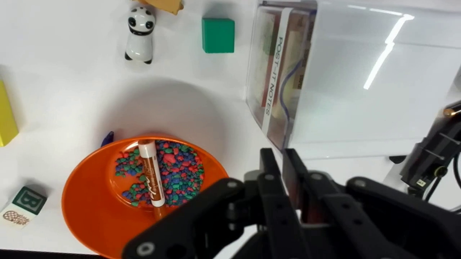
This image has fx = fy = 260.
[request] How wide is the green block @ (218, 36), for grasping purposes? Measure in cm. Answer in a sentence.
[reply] The span of the green block @ (218, 36) from edge to edge is 3.3 cm.
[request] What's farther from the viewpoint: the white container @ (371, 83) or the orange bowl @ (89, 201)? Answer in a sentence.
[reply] Of the white container @ (371, 83) and the orange bowl @ (89, 201), the one with the larger depth is the orange bowl.
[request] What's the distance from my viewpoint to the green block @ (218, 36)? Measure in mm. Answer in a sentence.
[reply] The distance from the camera to the green block @ (218, 36) is 261 mm.
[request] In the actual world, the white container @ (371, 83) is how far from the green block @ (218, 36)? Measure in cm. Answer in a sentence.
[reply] The white container @ (371, 83) and the green block @ (218, 36) are 14.6 cm apart.
